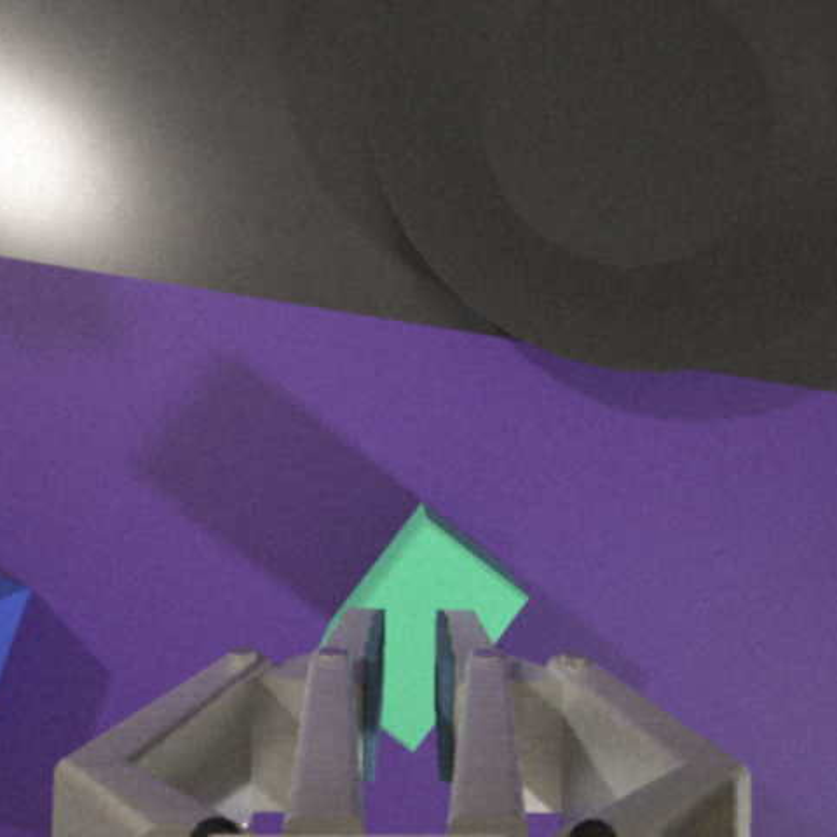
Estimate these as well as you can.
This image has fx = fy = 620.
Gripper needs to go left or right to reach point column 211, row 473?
Left
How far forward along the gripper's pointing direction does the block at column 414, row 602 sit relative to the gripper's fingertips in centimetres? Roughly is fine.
Approximately 3cm
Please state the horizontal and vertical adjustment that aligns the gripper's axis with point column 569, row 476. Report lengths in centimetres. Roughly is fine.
Right: 6cm; up: 3cm
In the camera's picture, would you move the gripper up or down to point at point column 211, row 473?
Up
